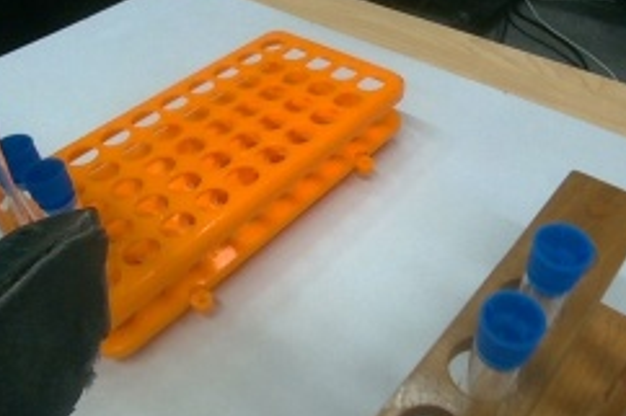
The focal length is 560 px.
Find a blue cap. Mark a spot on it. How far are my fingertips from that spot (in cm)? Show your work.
Where the fingertips would meet: at (366, 230), depth ≈ 11.2 cm
Blue cap: at (510, 329), depth ≈ 14.3 cm
Forward = object depth − fingertip depth = 14.3 − 11.2 = 3.1 cm
Right of the fingertips ≈ 3.9 cm
Down from the fingertips ≈ 2.7 cm
Total distance = √(forward² + right² + down²) = √(3.1² + 3.9² + 2.7²) = 5.7 cm
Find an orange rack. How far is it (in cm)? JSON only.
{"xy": [200, 171], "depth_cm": 30.8}
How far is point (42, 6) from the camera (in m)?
1.091
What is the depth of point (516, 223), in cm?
33.0
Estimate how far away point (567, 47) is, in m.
1.681
